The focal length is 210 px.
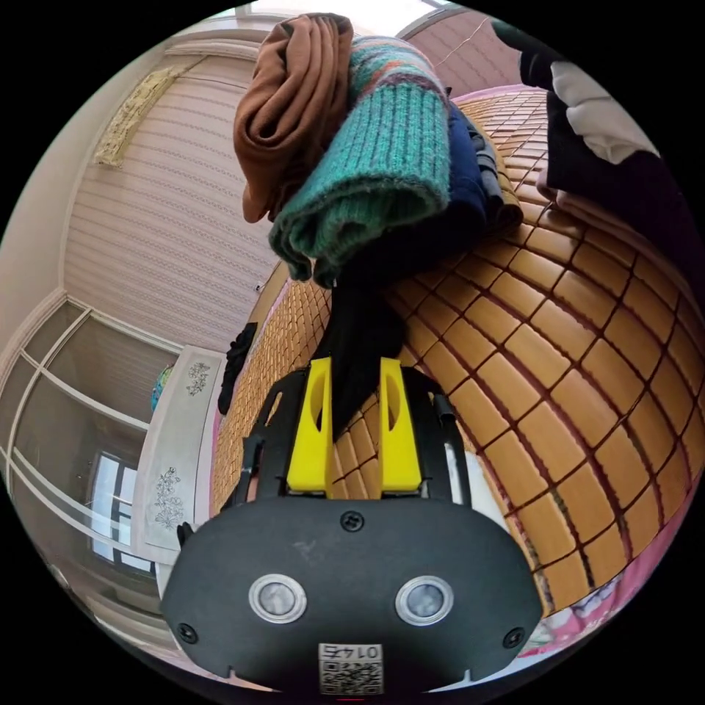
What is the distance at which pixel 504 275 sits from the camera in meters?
0.115

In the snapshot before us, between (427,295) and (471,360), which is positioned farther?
(427,295)

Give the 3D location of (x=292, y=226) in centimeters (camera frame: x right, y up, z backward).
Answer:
(-4.6, 9.7, -13.0)

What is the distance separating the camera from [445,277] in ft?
0.520

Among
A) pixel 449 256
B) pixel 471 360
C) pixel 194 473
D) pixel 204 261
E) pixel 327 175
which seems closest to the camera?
pixel 327 175

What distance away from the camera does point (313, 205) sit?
103 mm

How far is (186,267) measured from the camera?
125.7 centimetres

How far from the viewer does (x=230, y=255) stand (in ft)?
4.444

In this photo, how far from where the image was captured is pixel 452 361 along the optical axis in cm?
13.1

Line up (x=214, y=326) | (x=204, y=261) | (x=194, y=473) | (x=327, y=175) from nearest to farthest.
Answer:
(x=327, y=175)
(x=194, y=473)
(x=204, y=261)
(x=214, y=326)

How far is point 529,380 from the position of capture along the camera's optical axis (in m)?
0.088

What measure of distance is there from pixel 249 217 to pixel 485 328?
1.062ft

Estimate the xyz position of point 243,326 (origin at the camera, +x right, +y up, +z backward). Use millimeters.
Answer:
(-1054, 307, -1773)

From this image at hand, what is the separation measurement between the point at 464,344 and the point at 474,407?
0.144 ft

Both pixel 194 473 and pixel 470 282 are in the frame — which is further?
pixel 194 473

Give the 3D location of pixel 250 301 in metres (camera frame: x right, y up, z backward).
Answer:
(-0.925, 0.508, -1.645)

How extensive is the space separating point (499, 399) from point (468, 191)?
0.397 feet

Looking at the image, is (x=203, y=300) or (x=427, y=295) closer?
(x=427, y=295)

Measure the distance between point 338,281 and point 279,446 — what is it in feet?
0.752

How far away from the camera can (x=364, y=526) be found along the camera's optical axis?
1.63 inches

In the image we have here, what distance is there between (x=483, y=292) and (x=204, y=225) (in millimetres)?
1862

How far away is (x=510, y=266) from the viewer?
4.40 inches

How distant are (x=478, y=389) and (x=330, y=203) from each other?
0.461ft
